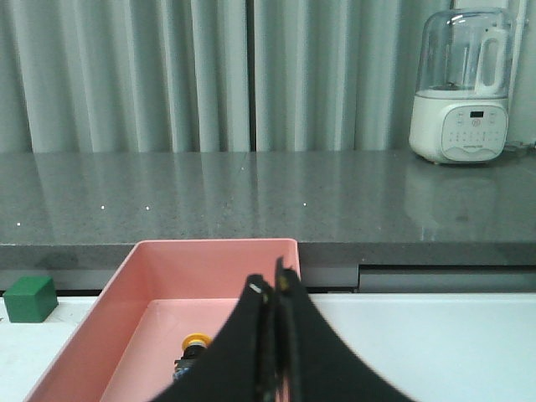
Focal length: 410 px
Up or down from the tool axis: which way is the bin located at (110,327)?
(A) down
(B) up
A
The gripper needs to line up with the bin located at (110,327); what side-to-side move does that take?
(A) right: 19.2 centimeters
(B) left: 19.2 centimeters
B
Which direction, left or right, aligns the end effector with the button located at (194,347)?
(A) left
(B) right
A
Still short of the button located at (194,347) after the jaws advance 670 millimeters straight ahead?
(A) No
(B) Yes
A
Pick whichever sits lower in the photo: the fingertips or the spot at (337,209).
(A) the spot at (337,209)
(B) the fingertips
B
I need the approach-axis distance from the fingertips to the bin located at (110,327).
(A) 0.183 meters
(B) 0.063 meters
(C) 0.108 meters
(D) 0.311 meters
D
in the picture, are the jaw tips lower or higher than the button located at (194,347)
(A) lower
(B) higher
B
